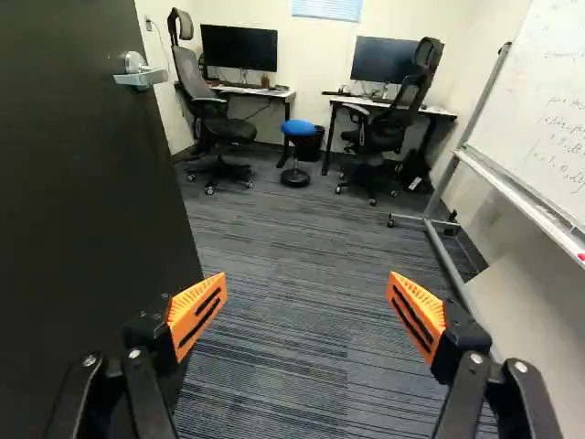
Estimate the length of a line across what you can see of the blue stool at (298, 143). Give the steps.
Physical span: about 61.4 cm
Edge pixels: (297, 187), (299, 120)
Span in the image = sqrt((299 - 297)^2 + (187 - 120)^2) = 67 px
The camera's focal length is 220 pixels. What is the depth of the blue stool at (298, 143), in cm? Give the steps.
Distance from the camera = focal length * physical span / span in the image = 220 * 61.4 / 67 = 201.6 cm
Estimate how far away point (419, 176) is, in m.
2.317
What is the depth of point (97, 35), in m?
0.403
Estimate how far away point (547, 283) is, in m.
0.874
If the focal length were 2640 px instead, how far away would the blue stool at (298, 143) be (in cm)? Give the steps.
Distance from the camera = focal length * physical span / span in the image = 2640 * 61.4 / 67 = 2419.3 cm
